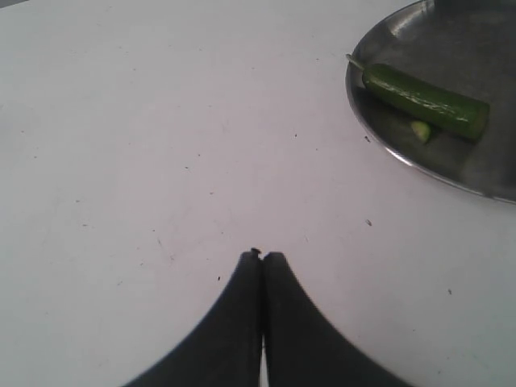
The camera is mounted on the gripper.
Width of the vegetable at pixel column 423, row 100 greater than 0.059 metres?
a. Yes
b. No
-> b
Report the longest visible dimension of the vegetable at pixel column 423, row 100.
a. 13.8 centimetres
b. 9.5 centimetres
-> b
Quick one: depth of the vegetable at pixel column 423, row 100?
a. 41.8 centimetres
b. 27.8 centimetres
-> b
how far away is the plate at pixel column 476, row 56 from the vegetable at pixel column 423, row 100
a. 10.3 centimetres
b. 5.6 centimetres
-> a
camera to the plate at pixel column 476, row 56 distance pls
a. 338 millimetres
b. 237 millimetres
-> a
